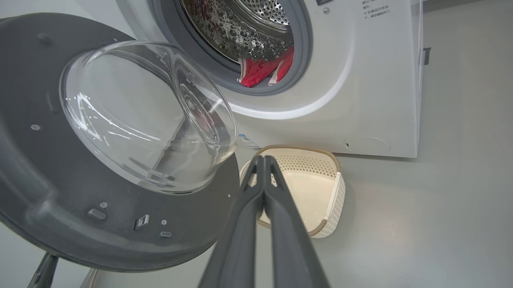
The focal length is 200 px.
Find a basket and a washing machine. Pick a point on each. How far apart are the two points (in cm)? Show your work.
Basket: at (309, 164), depth ≈ 58.3 cm
Washing machine: at (341, 106), depth ≈ 39.0 cm
Offset across the image ≈ 12.0 cm
Depth offset = 58.3 - 39.0 = 19.3 cm
Straight-line distance = sqrt(offset across the image^2 + depth offset^2) = sqrt(12.0^2 + 19.3^2) = 22.7 cm
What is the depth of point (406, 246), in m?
0.422
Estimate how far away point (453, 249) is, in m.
0.377
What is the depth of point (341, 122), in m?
0.433
